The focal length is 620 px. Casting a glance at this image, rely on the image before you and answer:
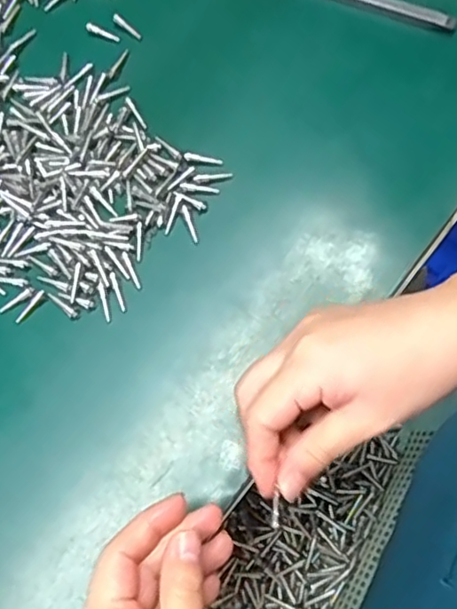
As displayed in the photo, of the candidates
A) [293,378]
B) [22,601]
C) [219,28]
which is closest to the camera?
[293,378]

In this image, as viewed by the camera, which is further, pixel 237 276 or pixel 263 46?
pixel 263 46

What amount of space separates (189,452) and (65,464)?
7.1 centimetres

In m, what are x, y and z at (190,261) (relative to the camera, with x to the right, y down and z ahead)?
(-0.024, -0.026, 0.378)

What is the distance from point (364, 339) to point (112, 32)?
0.916 feet

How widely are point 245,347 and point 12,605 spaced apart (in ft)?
0.62

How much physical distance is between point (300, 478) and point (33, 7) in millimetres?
358

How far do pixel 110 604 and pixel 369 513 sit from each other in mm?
246

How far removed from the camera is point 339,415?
29.3 centimetres

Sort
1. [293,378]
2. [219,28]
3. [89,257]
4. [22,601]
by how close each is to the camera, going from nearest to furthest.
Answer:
[293,378] < [22,601] < [89,257] < [219,28]

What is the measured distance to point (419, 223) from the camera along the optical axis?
38.5cm

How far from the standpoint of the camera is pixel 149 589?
0.920 ft

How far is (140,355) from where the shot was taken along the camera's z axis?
1.180 ft

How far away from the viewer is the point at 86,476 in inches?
13.42

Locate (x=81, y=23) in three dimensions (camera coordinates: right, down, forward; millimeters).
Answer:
(-100, -190, 424)

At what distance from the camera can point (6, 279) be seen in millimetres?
372

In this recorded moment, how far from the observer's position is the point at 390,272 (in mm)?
373

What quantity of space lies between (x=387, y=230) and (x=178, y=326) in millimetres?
139

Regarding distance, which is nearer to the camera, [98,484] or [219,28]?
[98,484]

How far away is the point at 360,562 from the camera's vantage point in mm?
434

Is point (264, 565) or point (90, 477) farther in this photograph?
point (264, 565)

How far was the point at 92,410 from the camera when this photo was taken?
0.35m

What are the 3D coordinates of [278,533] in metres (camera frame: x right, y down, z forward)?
(0.035, 0.164, 0.440)
